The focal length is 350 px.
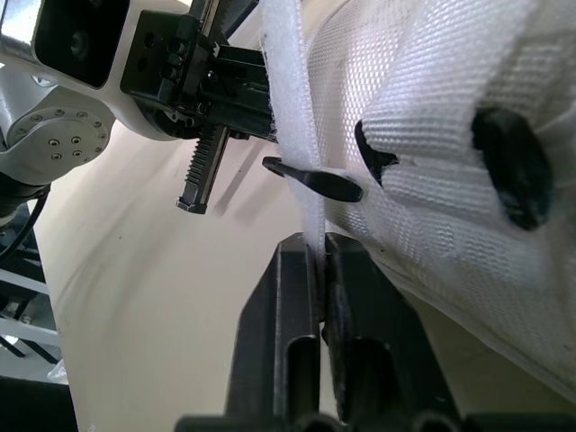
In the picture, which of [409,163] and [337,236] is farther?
[337,236]

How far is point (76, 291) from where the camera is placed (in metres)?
0.276

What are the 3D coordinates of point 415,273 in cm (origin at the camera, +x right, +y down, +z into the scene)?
(2.9, 1.3, 8.1)

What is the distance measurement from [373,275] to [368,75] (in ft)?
0.148

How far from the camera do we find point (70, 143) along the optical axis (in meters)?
0.213

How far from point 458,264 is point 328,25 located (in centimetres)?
7.7

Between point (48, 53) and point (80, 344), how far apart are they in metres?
0.194

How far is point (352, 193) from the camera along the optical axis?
0.258 ft

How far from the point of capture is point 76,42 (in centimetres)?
11.2

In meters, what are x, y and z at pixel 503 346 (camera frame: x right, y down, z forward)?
(0.052, 0.031, 0.084)

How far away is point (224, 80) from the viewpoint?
0.142 m

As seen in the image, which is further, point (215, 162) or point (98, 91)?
point (215, 162)

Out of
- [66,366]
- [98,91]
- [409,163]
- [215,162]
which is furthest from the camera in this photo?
[66,366]

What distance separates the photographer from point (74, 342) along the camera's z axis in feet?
0.775

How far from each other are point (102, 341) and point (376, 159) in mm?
214

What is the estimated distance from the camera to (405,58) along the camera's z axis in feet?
0.209

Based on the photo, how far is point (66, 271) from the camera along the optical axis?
1.019 feet

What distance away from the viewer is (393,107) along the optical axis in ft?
0.208

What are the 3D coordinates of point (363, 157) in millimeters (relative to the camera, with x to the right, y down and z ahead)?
(15, -12, 71)

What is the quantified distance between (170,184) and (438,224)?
0.228 meters

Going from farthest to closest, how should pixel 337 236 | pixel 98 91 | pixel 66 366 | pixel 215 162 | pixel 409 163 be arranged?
1. pixel 66 366
2. pixel 215 162
3. pixel 98 91
4. pixel 337 236
5. pixel 409 163

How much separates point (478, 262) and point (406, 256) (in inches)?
0.68

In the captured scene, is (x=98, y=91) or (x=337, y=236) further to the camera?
(x=98, y=91)
